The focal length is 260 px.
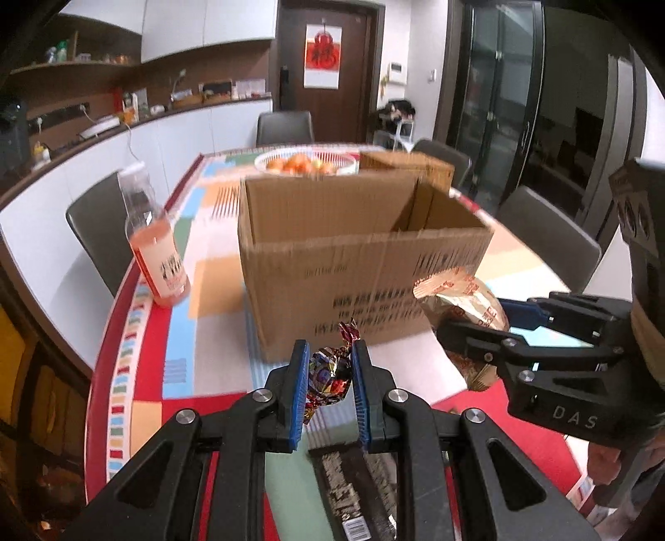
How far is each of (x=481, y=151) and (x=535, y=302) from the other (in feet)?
6.12

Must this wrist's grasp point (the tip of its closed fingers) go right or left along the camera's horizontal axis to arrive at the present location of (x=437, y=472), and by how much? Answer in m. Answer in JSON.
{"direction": "right", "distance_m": 0.026}

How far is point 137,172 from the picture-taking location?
0.20m

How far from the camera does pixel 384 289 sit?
21.9 centimetres

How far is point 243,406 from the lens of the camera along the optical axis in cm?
7.1

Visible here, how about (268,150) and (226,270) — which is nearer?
(226,270)

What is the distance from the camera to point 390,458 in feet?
0.63

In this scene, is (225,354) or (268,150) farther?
(268,150)

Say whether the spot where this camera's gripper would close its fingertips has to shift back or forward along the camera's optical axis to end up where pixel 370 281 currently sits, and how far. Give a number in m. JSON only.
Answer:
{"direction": "forward", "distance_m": 0.077}

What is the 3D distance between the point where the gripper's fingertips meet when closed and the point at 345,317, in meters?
0.10

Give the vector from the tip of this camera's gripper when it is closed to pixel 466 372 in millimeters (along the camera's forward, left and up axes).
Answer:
(0, -82, -19)

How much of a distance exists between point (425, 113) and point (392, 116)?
0.29 meters

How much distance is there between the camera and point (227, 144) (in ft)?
5.35

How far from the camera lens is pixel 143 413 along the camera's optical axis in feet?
0.63

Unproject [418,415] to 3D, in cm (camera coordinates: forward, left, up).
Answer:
(6.7, -2.7, -4.0)

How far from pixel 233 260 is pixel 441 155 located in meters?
0.88

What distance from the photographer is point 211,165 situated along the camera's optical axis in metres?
0.83

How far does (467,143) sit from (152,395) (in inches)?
85.24

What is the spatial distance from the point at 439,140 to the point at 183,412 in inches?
87.87

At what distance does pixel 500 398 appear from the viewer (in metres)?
0.23

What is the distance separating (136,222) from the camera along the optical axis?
0.761ft

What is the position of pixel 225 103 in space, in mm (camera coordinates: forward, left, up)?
(1416, 759, 1307)

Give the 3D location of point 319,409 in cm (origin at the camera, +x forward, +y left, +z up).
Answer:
(23.0, 1.0, -12.4)

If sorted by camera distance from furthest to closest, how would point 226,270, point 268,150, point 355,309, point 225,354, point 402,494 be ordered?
point 268,150 → point 226,270 → point 225,354 → point 355,309 → point 402,494

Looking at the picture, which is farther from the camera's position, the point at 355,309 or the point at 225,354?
the point at 225,354

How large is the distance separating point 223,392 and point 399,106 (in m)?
2.47

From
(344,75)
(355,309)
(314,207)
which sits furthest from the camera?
(344,75)
